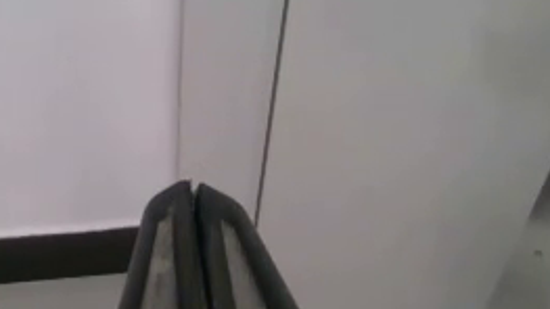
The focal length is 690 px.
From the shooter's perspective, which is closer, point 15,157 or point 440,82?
point 440,82

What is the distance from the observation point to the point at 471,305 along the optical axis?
745 millimetres

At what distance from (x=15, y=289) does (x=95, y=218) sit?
144mm

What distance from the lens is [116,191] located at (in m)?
0.86

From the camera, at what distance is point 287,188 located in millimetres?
568

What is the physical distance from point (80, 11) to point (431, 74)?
38.1 cm

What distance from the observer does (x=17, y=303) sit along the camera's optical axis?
834 mm

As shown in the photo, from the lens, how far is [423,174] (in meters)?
0.61

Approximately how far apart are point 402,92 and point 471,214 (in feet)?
0.55

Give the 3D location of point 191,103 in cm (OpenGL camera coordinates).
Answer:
(-8.4, 4.9, -67.1)

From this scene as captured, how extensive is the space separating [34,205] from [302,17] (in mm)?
493

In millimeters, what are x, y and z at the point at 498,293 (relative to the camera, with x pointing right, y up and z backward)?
(242, -156, -802)

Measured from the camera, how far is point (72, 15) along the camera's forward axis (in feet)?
2.39

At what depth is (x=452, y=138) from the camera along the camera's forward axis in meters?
0.60

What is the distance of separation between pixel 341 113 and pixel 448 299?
0.28 meters

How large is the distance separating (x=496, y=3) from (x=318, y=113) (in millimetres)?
145

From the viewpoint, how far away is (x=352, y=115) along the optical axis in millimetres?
551

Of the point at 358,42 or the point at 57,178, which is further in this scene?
the point at 57,178

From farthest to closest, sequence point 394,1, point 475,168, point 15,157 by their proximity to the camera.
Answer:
point 15,157 > point 475,168 > point 394,1

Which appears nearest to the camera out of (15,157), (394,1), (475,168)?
(394,1)

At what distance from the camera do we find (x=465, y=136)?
1.979ft

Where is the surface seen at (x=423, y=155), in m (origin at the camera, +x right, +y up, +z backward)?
(0.117, -0.003, -0.599)

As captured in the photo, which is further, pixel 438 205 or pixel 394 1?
pixel 438 205
